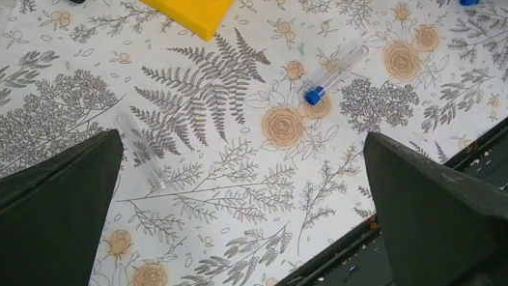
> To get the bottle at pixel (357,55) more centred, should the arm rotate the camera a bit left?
no
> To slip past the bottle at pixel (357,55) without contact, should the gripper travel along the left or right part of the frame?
left
